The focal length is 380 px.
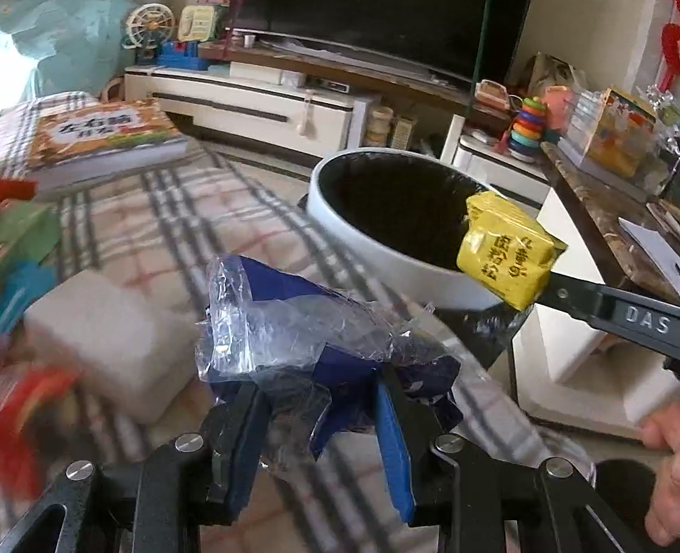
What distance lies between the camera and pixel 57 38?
3.601 feet

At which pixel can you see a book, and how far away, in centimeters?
[111,137], 30.2 centimeters

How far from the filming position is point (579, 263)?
0.736m

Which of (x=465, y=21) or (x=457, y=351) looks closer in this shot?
(x=457, y=351)

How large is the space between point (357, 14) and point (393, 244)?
1279 mm

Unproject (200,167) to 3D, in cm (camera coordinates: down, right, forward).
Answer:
(-9.7, -12.3, 30.9)

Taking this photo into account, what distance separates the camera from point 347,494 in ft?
0.457

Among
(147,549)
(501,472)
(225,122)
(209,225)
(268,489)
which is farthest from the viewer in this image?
(225,122)

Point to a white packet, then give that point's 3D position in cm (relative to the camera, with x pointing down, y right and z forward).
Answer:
(105,341), at (2.7, -9.7, 13.3)

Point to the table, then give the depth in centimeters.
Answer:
[226,195], 27.8 centimeters

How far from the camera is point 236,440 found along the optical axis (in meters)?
0.075

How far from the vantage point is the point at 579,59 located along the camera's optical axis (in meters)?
1.164

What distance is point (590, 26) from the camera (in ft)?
3.479

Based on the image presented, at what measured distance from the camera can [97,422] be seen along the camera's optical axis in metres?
0.134

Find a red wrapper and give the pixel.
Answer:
(1, 396)

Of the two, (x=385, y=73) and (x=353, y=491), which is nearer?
(x=353, y=491)

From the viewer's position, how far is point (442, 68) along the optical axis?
124.6cm

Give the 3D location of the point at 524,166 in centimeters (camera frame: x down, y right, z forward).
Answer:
(-39.1, 66.1, 119.0)

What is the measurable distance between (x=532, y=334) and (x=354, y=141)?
939 mm

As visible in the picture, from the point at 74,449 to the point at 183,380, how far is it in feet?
0.208

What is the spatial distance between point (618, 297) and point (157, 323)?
198 millimetres
